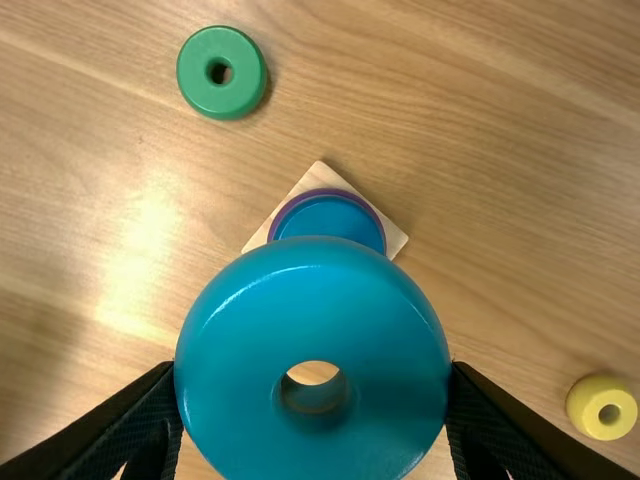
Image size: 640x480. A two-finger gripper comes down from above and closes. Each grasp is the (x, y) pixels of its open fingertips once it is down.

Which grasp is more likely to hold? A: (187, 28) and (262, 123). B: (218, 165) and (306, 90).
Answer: A

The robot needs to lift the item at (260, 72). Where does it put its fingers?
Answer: [[178, 114], [271, 41]]

